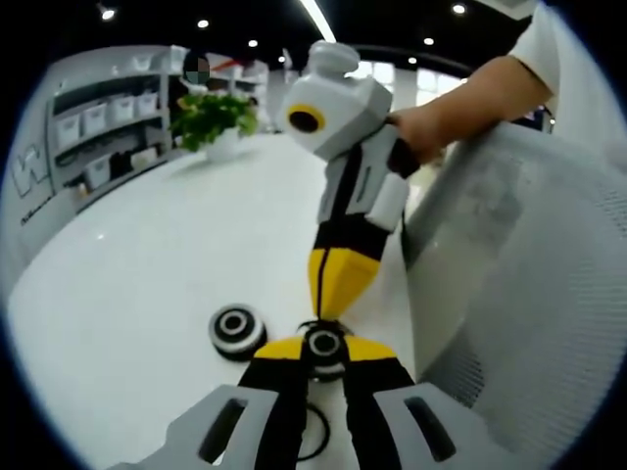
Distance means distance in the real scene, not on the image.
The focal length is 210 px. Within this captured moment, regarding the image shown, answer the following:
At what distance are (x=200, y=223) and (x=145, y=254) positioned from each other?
0.10 m

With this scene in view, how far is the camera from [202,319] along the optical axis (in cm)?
15.1

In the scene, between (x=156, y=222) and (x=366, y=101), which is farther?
(x=156, y=222)

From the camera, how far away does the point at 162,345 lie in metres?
0.12

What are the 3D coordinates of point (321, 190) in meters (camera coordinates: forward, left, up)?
(0.390, -0.005, 0.096)

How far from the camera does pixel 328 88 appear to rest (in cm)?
10.3

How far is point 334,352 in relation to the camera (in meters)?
0.11

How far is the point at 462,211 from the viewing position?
0.584ft

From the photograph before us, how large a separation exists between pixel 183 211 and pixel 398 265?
0.38 meters

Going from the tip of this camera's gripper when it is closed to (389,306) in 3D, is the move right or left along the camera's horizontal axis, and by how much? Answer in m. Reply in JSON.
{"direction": "right", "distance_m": 0.057}

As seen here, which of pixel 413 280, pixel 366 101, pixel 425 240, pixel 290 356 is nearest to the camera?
pixel 290 356

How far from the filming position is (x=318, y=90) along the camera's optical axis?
0.345 feet

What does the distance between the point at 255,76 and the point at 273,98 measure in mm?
1036

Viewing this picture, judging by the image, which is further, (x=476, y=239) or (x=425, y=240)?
(x=425, y=240)

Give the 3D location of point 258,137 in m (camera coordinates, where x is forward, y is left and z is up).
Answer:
(1.408, 0.468, 0.788)

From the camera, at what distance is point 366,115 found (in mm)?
111

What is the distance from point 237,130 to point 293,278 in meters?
0.73

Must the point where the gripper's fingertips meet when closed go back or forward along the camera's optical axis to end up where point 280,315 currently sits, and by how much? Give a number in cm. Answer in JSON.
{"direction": "forward", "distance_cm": 4.5}

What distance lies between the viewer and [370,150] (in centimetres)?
12.6

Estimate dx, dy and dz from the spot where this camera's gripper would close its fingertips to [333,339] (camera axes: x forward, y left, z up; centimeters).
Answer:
(0.3, -0.5, -0.2)

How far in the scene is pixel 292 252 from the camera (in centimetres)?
23.1

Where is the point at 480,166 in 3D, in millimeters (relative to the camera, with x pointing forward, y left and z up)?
(163, -172, 79)

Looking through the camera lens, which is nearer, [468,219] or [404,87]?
[468,219]

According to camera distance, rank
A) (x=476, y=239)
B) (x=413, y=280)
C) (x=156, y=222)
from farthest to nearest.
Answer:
(x=156, y=222)
(x=413, y=280)
(x=476, y=239)

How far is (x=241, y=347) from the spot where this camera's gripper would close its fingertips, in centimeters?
5.5

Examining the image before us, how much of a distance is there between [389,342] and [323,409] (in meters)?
0.07

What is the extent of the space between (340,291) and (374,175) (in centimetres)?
7.0
